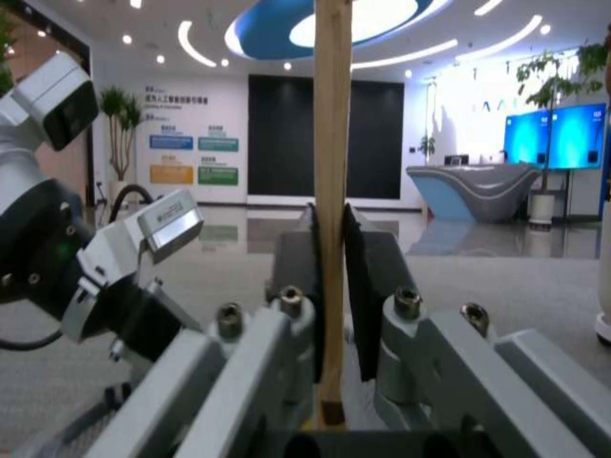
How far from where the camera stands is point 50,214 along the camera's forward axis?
0.192m

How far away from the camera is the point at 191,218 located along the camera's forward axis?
0.718 ft

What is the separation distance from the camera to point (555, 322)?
1.495m

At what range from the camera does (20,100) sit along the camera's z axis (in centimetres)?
20.1

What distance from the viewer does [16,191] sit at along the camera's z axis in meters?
0.183

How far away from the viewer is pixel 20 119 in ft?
0.651

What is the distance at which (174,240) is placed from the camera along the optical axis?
21.3 cm

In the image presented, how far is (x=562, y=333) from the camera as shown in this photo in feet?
4.554
